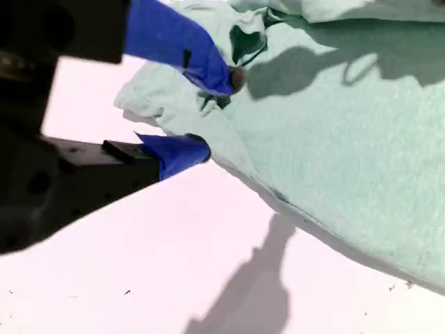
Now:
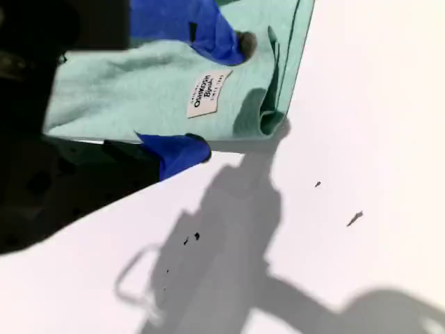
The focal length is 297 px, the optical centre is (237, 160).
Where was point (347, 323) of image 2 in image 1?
out of view
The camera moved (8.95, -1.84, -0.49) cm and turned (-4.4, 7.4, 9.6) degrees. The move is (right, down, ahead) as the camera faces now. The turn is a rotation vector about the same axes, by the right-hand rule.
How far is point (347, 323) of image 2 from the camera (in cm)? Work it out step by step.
Same point in image 1: out of view, so can't triangulate
Estimated depth ≈ 11.1 cm
